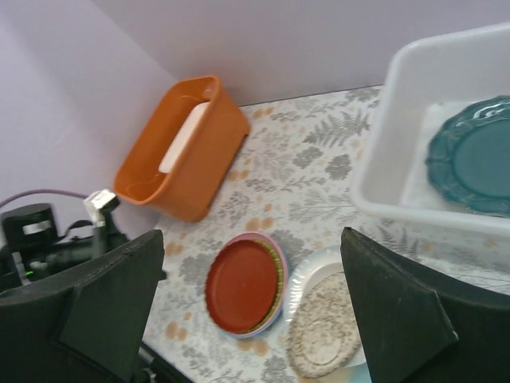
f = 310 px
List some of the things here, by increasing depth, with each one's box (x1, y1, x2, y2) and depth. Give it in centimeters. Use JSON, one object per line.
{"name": "beige speckled plate", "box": [286, 272, 361, 378], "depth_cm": 45.9}
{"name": "teal scalloped plate", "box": [426, 96, 510, 216], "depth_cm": 47.6}
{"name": "white plate", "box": [283, 246, 366, 367], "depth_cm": 51.9}
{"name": "white plastic bin", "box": [351, 24, 510, 237], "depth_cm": 53.5}
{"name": "red plate", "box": [206, 240, 278, 333], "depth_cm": 61.2}
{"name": "pink bowl", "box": [223, 231, 288, 338], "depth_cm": 64.1}
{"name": "orange plastic bin", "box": [113, 76, 249, 222], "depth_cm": 74.6}
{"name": "white sponge", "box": [159, 102, 210, 173], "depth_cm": 90.6}

